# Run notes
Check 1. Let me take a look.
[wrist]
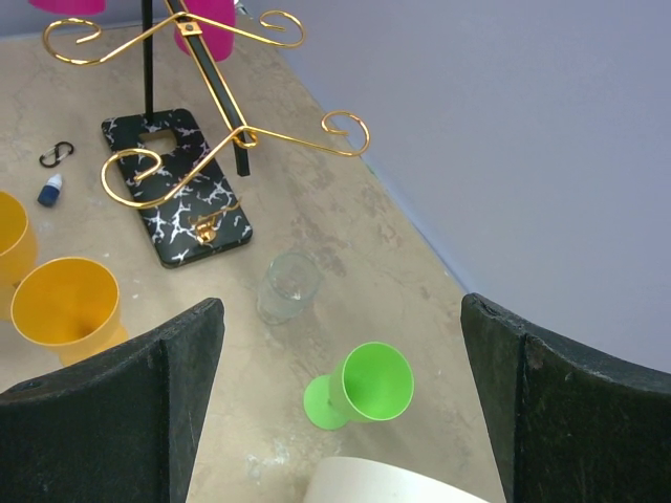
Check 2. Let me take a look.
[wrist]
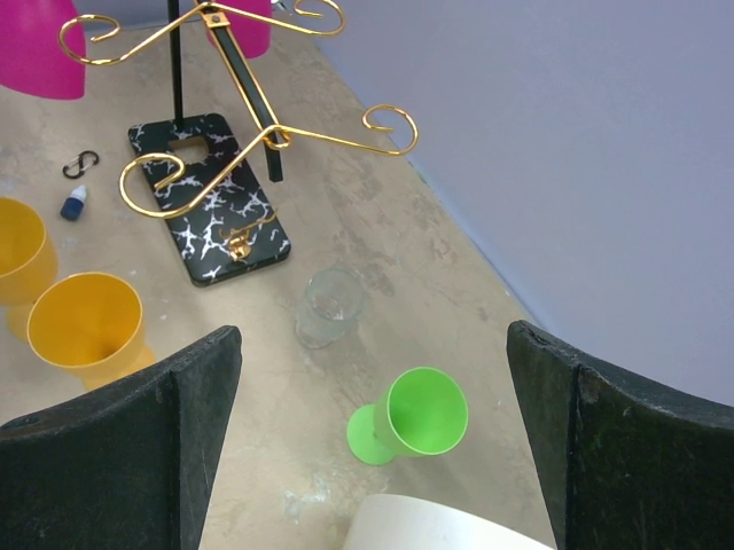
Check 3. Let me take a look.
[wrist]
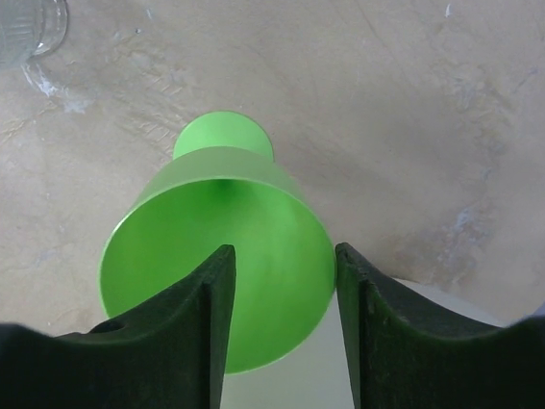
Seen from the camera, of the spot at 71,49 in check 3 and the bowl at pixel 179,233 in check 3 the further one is the spot at 71,49 in check 3.
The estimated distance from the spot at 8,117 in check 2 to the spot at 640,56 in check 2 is 794 mm.
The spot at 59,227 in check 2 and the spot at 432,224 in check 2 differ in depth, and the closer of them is the spot at 59,227 in check 2.
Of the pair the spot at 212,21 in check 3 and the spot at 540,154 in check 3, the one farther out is the spot at 540,154 in check 3.
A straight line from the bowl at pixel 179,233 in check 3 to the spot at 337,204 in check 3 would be 154 mm long.
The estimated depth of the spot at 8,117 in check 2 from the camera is 600 mm.
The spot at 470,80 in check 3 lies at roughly 285 mm from the camera.
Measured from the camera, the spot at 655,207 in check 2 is 540 mm away.
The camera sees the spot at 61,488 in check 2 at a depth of 65 mm.
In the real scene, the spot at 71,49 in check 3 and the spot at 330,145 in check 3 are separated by 189 mm, point to point.
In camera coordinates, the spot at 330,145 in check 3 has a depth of 292 mm.
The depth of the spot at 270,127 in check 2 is 368 mm.
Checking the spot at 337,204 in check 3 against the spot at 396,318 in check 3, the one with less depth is the spot at 396,318 in check 3.
